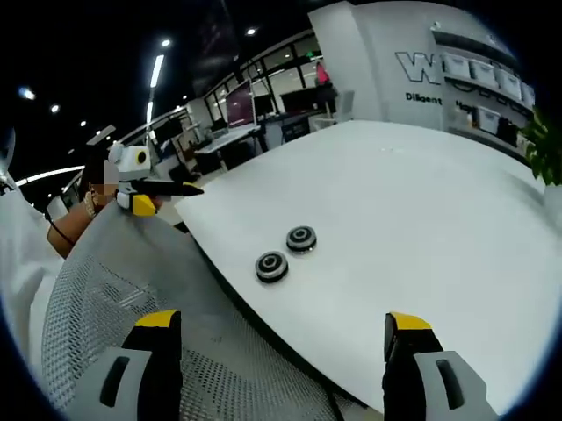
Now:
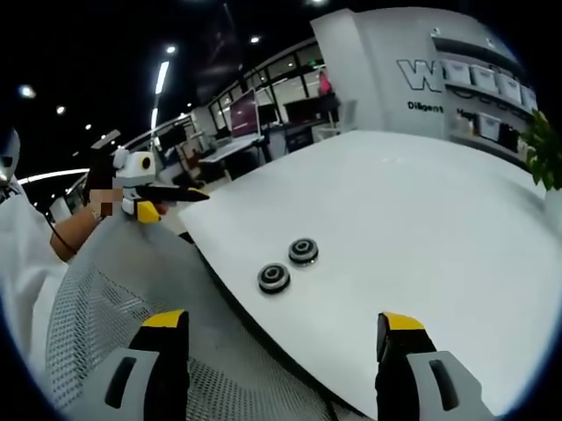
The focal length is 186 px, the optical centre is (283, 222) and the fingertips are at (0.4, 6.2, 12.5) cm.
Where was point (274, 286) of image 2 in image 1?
[272, 275]
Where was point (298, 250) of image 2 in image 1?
[295, 238]
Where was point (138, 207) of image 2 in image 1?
[133, 200]
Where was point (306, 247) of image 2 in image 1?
[303, 235]
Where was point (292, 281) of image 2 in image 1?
[290, 270]
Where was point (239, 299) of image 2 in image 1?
[237, 289]
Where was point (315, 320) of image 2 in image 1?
[315, 310]
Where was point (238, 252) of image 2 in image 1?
[235, 241]
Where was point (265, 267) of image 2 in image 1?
[263, 256]
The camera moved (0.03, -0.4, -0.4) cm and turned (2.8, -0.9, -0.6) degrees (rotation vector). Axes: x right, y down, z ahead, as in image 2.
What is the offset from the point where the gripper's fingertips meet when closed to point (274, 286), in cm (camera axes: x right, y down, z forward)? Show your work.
In image 1: (272, 275)
Lens distortion: small
Corrected for the turn = (272, 275) rotated by (-2.8, 0.9, 0.6) degrees = (274, 285)
Disparity in y = 285 - 286 = -1 px, too small to triangulate
Estimated depth: about 22.6 cm
Right of the camera: about -1.1 cm
Down from the camera: about 8.2 cm
From the fingertips = (right, down, depth) - fingertips = (-1.1, 8.2, 22.6) - (0.4, 6.2, 12.5) = (-1.5, 2.0, 10.1) cm
Between the fingers? no
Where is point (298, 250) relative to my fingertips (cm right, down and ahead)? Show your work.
In image 1: (295, 238)
Lens distortion: small
Corrected for the turn = (295, 238) rotated by (-2.8, 0.9, 0.6) degrees = (298, 247)
Disparity in y = 247 - 250 = -3 px, too small to triangulate
Estimated depth: about 26.4 cm
Right of the camera = (x - centre x) * depth / focal length = (298 - 283) * 26.4 / 186 = 2.1 cm
Down from the camera = (y - centre y) * depth / focal length = (250 - 222) * 26.4 / 186 = 4.0 cm
From the fingertips = (right, down, depth) - fingertips = (2.1, 4.0, 26.4) - (0.4, 6.2, 12.5) = (1.7, -2.2, 13.9) cm
Between the fingers? no
